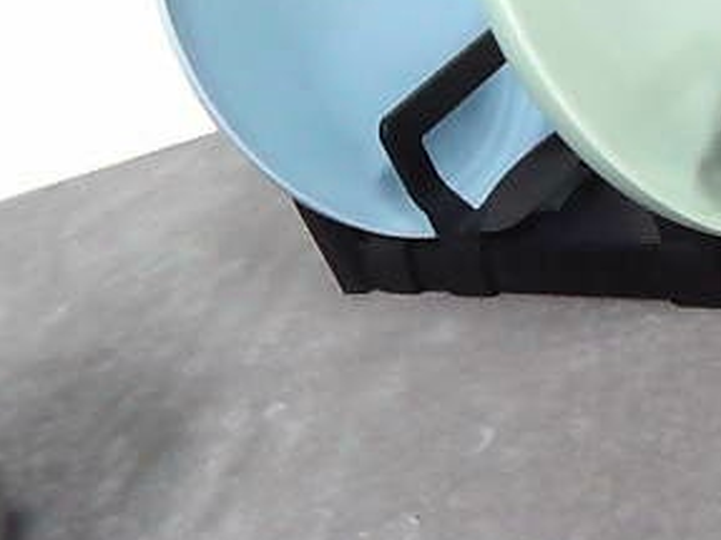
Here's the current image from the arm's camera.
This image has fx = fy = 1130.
Give the depth of the surface at (222,292) relative to the camera. Answer in mm. Number only.

592

Please tell me the depth of the surface at (611,262) as seen from the camera. Answer in mm. Number only.

406

From this vantage point, how far off is the surface at (558,69)? Answer in mm. Number only.

336

distance camera the surface at (139,285)
Answer in mm. Number only.

651

camera to the surface at (332,212) distance pls
Answer in mm. Number only.

448

is the surface at (224,227) further away than 400 mm from cam
Write 1 for yes and 0 for no.

1

How far is the surface at (383,448) from the surface at (558,69)? Answer in mm. Number only.

147

